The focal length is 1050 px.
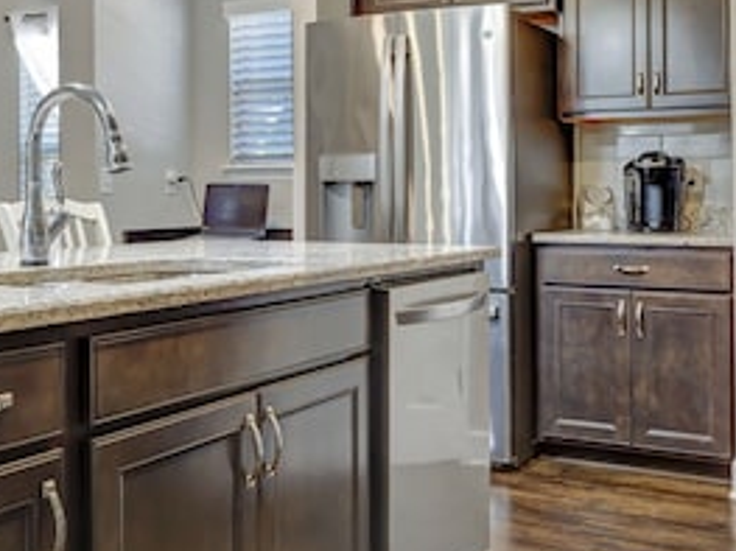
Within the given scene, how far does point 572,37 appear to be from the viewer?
14.1 ft

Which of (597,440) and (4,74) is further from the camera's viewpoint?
(4,74)

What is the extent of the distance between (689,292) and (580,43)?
1136mm

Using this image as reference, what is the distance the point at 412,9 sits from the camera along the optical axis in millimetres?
4535

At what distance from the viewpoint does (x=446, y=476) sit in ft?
8.57

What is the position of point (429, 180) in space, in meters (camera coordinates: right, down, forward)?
(0.25, -0.38, 4.14)

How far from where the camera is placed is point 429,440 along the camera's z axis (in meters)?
2.52

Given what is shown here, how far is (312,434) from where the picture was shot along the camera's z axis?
81.9 inches

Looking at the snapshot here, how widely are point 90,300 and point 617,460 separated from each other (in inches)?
121

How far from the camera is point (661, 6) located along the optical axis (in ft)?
13.4

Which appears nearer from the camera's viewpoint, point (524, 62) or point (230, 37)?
point (524, 62)

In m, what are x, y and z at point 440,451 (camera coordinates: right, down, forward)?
(0.18, 0.43, 2.58)

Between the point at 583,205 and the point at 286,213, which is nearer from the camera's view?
the point at 583,205

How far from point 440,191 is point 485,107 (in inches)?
14.7

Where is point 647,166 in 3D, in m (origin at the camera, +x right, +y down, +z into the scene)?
(1.14, -0.45, 4.25)

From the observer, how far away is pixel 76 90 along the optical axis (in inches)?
88.6

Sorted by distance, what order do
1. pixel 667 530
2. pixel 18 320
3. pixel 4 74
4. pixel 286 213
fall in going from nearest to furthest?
pixel 18 320 < pixel 667 530 < pixel 286 213 < pixel 4 74

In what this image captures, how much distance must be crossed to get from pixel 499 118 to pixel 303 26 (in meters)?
1.01

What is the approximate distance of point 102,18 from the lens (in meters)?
5.06

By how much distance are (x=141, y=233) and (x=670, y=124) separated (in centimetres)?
268

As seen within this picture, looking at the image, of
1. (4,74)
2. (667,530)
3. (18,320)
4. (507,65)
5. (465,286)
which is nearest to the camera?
(18,320)

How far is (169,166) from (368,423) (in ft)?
11.7

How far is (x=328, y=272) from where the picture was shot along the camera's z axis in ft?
6.88
